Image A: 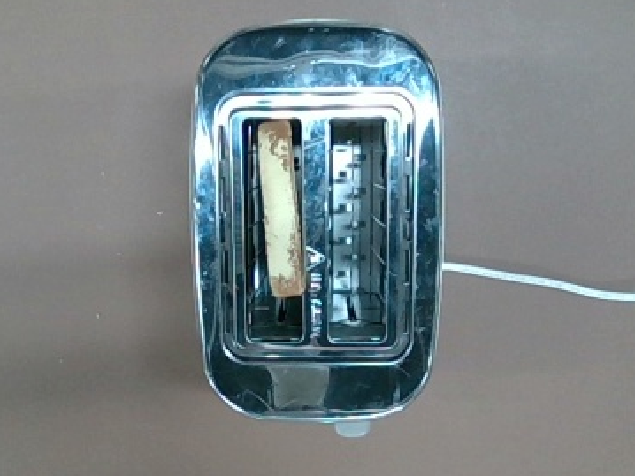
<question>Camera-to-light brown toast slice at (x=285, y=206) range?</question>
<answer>41.8cm.</answer>
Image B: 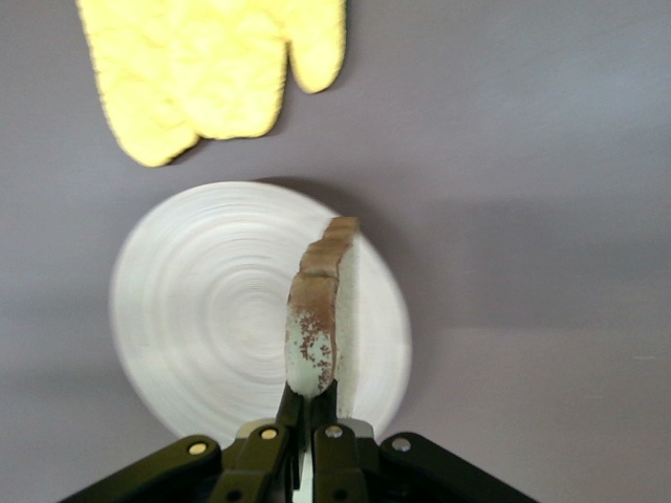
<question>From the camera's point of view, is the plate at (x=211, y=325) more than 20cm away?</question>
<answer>Yes.</answer>
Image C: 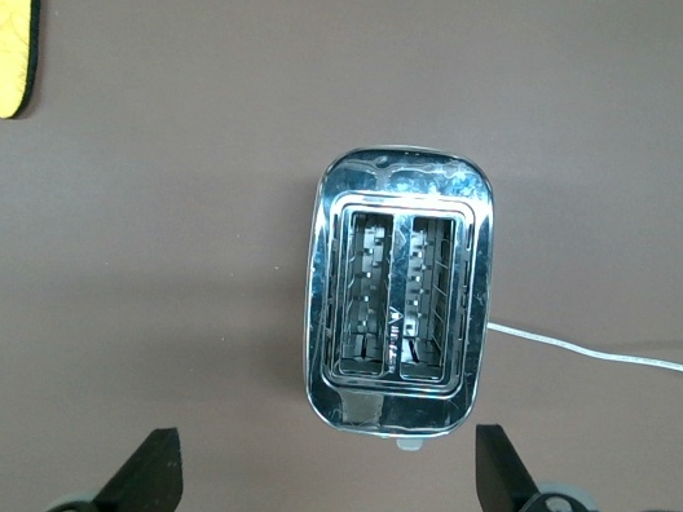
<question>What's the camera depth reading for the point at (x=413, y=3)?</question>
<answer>57.8cm.</answer>
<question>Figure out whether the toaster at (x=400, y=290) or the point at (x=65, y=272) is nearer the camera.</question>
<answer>The toaster at (x=400, y=290).</answer>
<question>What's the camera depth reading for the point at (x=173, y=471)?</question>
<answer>14.9cm.</answer>
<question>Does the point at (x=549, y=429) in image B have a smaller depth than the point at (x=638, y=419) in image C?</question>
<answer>Yes.</answer>
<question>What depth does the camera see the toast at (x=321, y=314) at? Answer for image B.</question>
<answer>14.7cm.</answer>
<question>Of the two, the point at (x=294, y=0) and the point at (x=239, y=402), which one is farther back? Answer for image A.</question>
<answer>The point at (x=294, y=0).</answer>
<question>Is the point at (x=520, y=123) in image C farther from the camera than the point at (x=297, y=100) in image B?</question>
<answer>Yes.</answer>
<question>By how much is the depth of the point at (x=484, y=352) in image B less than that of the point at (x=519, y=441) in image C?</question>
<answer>21.4cm.</answer>
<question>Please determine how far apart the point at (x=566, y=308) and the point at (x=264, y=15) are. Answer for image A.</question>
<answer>36.5cm.</answer>
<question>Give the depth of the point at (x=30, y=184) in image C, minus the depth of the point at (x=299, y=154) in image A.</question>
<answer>19.6cm.</answer>
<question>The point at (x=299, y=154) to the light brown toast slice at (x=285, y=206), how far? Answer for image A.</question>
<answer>3.5cm.</answer>
